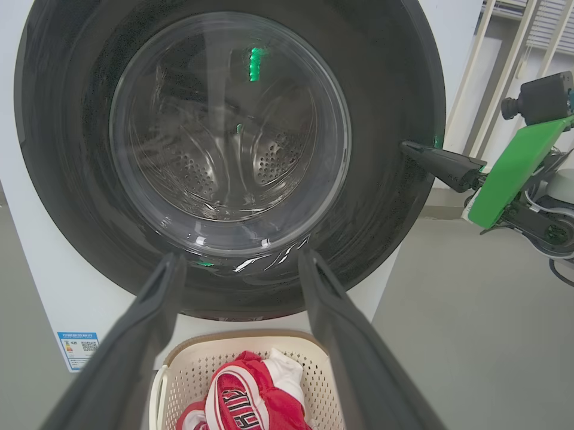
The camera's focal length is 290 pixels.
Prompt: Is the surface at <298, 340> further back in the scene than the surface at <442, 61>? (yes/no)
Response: yes

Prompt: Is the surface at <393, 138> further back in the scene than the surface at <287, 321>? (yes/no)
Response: no

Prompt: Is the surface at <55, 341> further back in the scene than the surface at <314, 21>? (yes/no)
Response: yes

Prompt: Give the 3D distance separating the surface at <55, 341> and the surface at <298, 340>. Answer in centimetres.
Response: around 50.2 cm

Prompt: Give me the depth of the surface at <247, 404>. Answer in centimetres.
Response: around 46.9 cm

